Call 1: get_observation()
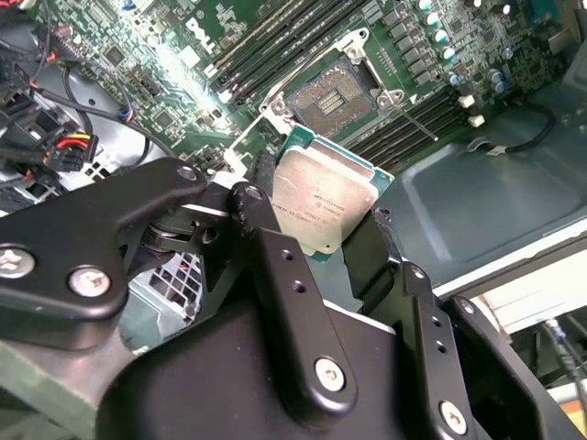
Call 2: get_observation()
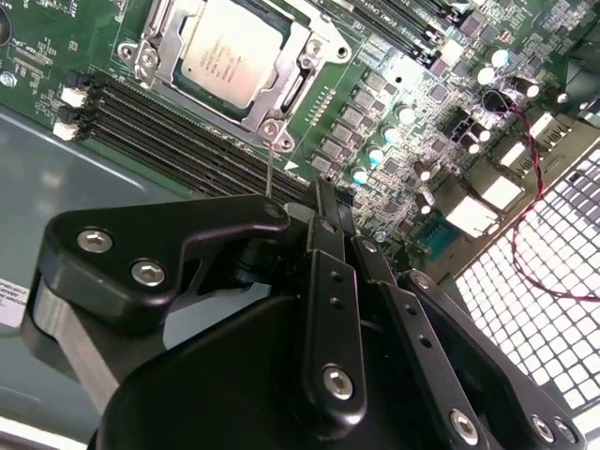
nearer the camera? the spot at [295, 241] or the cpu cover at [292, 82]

the spot at [295, 241]

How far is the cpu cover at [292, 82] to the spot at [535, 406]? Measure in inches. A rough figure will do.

about 6 inches

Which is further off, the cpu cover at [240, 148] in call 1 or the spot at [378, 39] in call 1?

the cpu cover at [240, 148] in call 1

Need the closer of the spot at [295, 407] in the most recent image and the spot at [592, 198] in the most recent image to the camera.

the spot at [295, 407] in the most recent image

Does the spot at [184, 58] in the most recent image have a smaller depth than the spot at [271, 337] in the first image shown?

no

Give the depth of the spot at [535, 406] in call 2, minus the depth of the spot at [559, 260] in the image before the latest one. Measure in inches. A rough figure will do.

-4 inches

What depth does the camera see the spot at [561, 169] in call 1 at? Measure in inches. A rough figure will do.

about 9 inches

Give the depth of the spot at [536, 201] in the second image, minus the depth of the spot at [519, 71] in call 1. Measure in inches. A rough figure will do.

-4 inches

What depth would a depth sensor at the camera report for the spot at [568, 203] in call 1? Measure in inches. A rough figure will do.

about 8 inches

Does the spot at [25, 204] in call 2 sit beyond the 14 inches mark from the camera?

no

